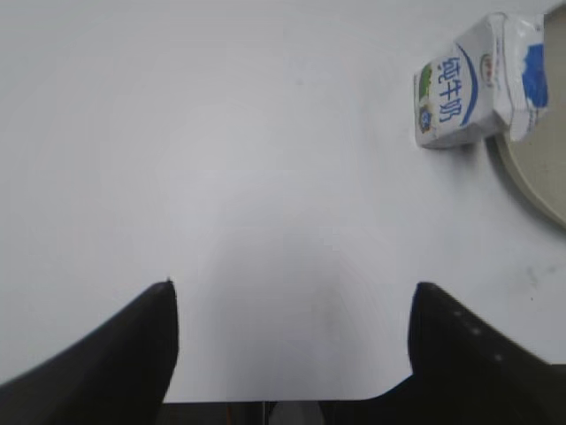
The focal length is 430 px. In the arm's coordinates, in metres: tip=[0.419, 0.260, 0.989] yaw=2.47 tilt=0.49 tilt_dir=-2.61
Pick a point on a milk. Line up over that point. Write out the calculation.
Milk: pixel (478, 81)
Where the gripper would land: (234, 267)
Error right in the picture ≈ 0.147 m
Error up in the picture ≈ 0.124 m
Picture right, in the arm's axes = (cos(yaw), sin(yaw)) = (cos(2.47), sin(2.47)) = (-0.783, 0.622)
Picture up, in the arm's axes = (-sin(yaw), cos(yaw)) = (-0.622, -0.783)
Move = error right × picture right + error up × picture up = 0.147 × (-0.783, 0.622) + 0.124 × (-0.622, -0.783) = (-0.192, -0.006) m
Target = tip + move = (0.419, 0.260) + (-0.192, -0.006) = (0.227, 0.254) m
Length of the move = √((-0.192)² + (-0.006)²) = 0.192 m
Already lined up (within 0.02 m)? 0.192 ≥ 0.02, so no
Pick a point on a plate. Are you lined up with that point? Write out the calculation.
Plate: pixel (535, 181)
Where the gripper would land: (234, 267)
Error right in the picture ≈ 0.241 m
Error up in the picture ≈ 0.071 m
Picture right, in the arm's axes = (cos(yaw), sin(yaw)) = (cos(2.47), sin(2.47)) = (-0.783, 0.622)
Picture up, in the arm's axes = (-sin(yaw), cos(yaw)) = (-0.622, -0.783)
Move = error right × picture right + error up × picture up = 0.241 × (-0.783, 0.622) + 0.071 × (-0.622, -0.783) = (-0.233, 0.094) m
Target = tip + move = (0.419, 0.260) + (-0.233, 0.094) = (0.186, 0.354) m
Length of the move = √((-0.233)² + 0.094²) = 0.251 m
Lined up (within 0.02 m)? 0.251 ≥ 0.02, so no
